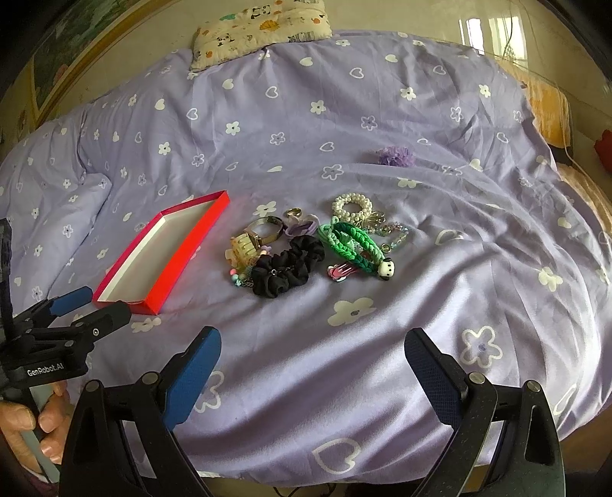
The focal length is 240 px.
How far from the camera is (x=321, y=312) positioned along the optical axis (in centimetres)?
20.6

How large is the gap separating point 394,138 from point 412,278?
442 mm

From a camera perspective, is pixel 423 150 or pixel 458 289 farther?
pixel 423 150

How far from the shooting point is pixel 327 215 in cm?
33.5

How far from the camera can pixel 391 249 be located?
0.846ft

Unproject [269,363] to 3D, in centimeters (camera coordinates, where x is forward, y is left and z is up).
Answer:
(16.9, 3.2, -7.8)

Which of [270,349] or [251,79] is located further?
[251,79]

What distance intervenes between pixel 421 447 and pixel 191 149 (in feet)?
2.578

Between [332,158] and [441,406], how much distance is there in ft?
1.636

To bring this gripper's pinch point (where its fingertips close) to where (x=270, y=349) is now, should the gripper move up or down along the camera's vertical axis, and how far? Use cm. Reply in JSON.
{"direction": "down", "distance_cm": 3.5}

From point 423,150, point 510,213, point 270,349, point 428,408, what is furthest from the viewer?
point 423,150

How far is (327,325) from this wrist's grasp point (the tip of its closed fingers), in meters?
0.064

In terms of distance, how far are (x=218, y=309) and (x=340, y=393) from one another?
15.1 cm

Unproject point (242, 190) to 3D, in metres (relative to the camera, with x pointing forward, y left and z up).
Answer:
(0.459, 0.141, 0.150)

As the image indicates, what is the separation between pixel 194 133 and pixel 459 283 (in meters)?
0.719

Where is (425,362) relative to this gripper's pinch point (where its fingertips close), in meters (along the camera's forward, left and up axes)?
(-0.045, -0.047, -0.006)

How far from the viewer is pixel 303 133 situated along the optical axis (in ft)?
1.812

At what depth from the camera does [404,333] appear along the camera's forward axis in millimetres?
166

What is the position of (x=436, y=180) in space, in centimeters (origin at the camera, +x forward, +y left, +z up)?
(35.0, -21.8, 14.3)

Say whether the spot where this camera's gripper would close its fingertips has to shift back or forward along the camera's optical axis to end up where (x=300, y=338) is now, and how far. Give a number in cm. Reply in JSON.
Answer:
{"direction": "forward", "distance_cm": 5.4}

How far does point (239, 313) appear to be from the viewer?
222mm

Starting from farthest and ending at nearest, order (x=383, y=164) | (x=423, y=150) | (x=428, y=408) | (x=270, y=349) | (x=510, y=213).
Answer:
(x=423, y=150)
(x=383, y=164)
(x=510, y=213)
(x=270, y=349)
(x=428, y=408)

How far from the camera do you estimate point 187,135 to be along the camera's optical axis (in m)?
0.557

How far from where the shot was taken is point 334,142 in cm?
52.0

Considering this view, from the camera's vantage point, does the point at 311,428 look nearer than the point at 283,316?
Yes

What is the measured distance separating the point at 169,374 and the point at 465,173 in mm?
524

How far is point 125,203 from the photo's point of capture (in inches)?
23.25
